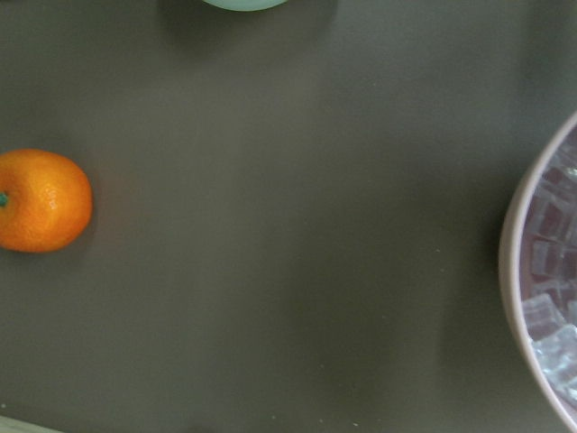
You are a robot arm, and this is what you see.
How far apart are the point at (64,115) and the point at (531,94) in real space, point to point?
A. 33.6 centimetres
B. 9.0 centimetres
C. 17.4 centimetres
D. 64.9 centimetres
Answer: A
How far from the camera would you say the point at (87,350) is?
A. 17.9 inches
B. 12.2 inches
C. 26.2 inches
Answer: B
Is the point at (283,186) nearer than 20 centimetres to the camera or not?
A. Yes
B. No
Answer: B
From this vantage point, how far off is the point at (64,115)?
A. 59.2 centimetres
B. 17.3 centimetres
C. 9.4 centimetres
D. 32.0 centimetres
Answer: D
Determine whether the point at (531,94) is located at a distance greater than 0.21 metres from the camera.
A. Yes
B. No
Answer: A
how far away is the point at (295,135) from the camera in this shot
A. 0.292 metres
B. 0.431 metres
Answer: A
